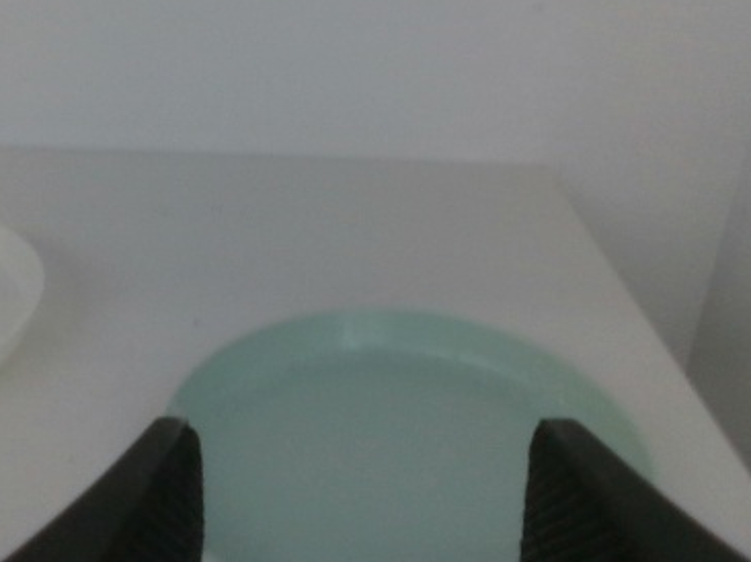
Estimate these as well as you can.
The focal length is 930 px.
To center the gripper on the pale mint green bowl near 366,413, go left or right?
Going by the photo, right.
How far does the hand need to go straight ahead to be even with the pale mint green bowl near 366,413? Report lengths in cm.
24.3 centimetres along the approach axis.
